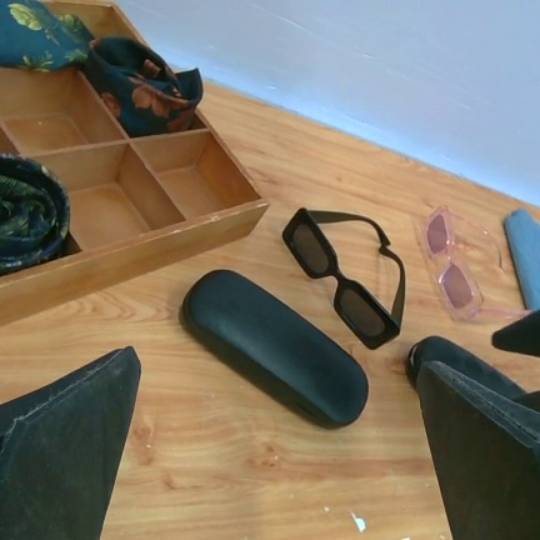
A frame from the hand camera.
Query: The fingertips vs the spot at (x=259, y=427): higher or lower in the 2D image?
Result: higher
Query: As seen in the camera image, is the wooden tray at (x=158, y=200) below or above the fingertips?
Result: above
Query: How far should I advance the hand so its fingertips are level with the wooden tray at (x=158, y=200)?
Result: ~223 millimeters
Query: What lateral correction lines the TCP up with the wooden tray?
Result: 98 millimeters left
